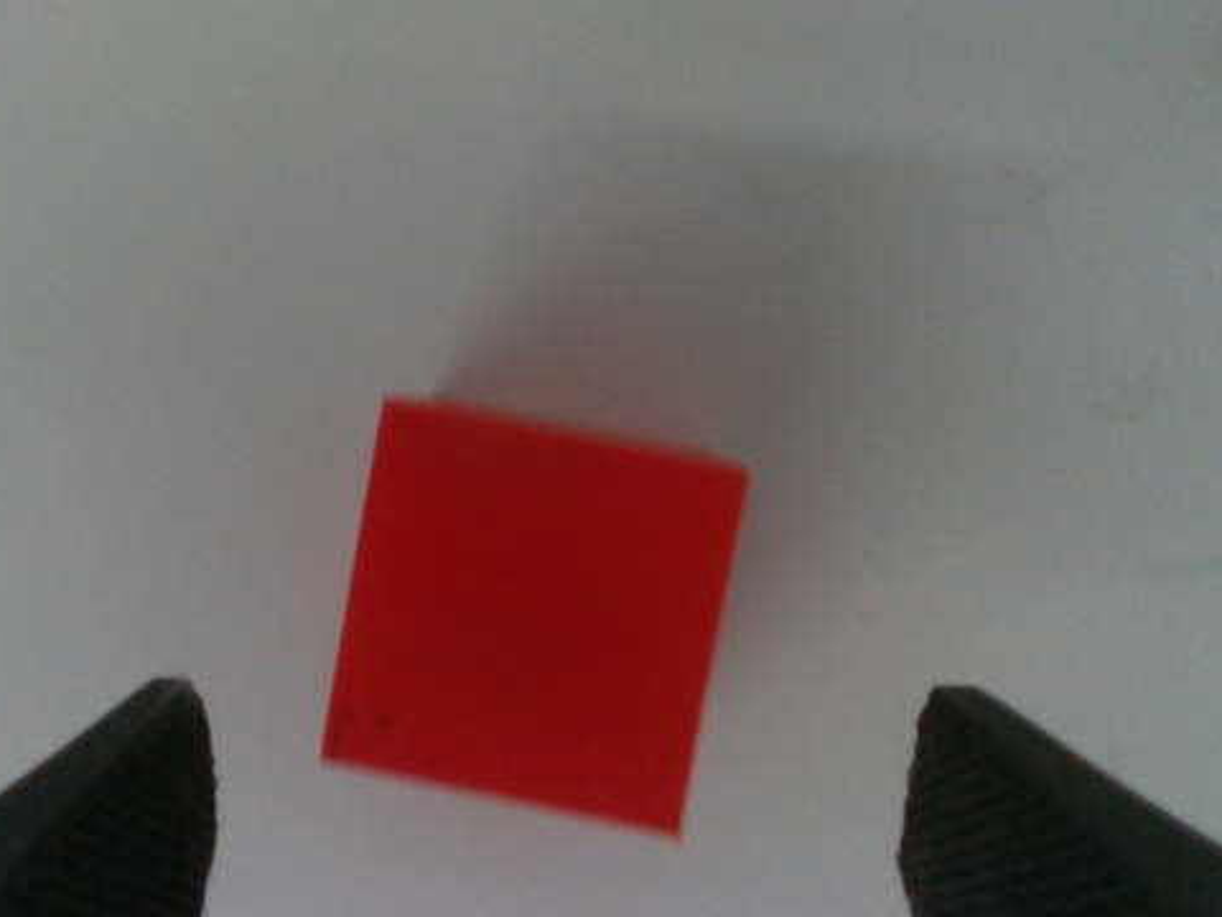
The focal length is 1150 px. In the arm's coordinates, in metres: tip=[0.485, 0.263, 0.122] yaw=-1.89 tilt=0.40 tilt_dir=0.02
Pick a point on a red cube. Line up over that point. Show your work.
Red cube: at (543, 551)
Where the gripper would land: (581, 703)
Error right in the picture ≈ -0.005 m
Error up in the picture ≈ 0.021 m
Picture right, in the arm's axes = (cos(yaw), sin(yaw)) = (cos(-1.89), sin(-1.89)) = (-0.314, -0.949)
Picture up, in the arm's axes = (-sin(yaw), cos(yaw)) = (0.949, -0.314)
Move = error right × picture right + error up × picture up = -0.005 × (-0.314, -0.949) + 0.021 × (0.949, -0.314) = (0.021, -0.002) m
New position = tip + move = (0.485, 0.263) + (0.021, -0.002) = (0.506, 0.261) m
Length of the move = √(0.021² + (-0.002)²) = 0.021 m
Already lined up (within 0.02 m)? 0.021 ≥ 0.02, so no
